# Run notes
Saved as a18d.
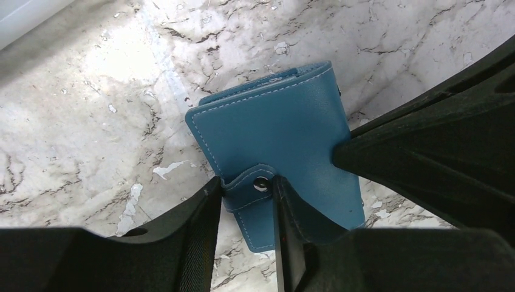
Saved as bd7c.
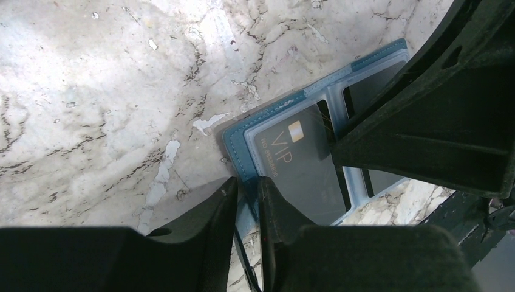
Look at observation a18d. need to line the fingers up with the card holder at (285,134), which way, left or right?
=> Right.
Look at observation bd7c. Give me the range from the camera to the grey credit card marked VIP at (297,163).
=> ~161 mm.
